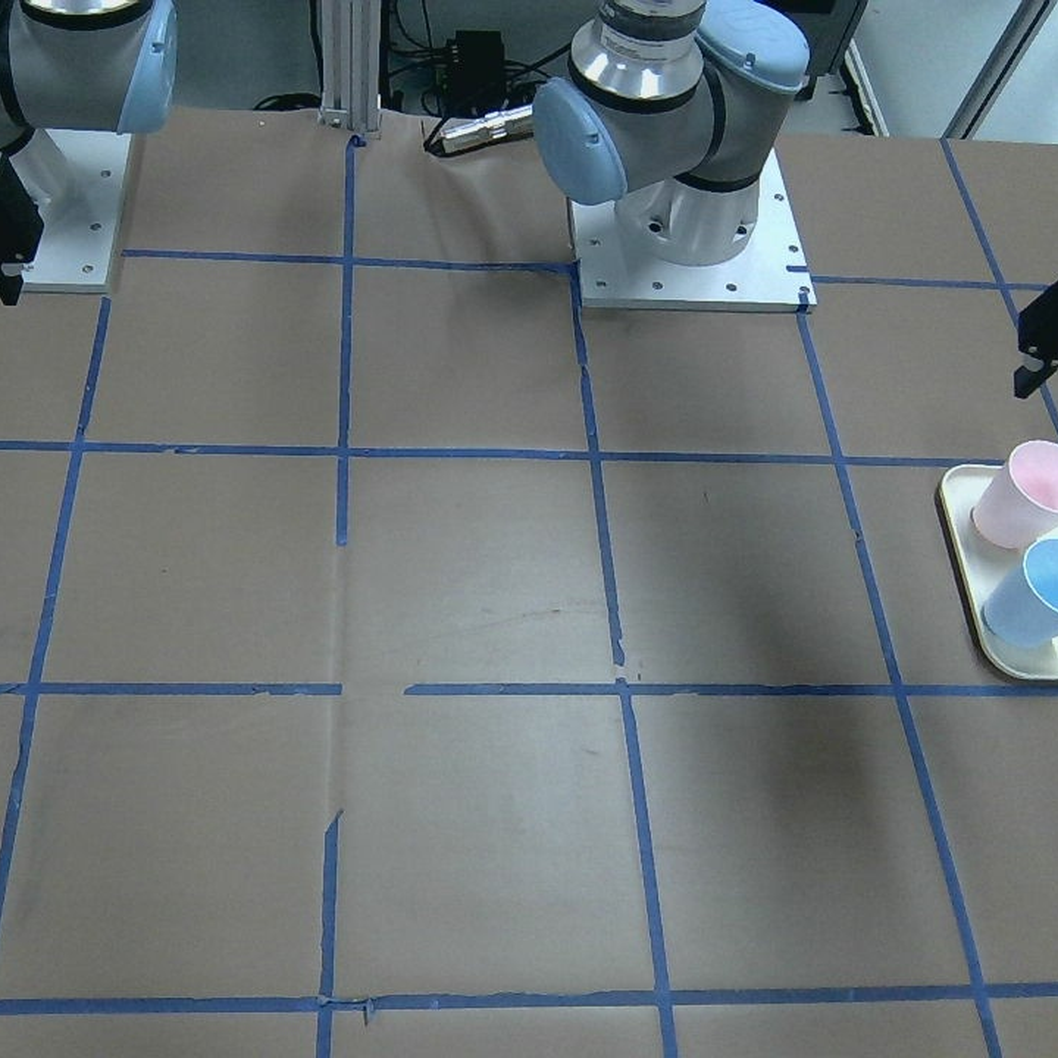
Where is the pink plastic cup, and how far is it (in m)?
(1041, 481), 0.936 m
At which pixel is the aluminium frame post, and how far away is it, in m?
(348, 30), 1.089 m
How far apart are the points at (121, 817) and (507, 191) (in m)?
0.78
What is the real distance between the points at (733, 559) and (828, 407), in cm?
21.8
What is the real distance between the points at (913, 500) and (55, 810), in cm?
81.3
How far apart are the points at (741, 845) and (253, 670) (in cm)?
41.6
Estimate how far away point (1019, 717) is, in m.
0.87
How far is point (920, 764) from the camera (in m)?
0.84
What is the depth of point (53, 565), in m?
0.90
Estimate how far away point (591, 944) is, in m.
0.76
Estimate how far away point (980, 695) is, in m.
0.88
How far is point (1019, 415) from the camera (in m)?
1.03
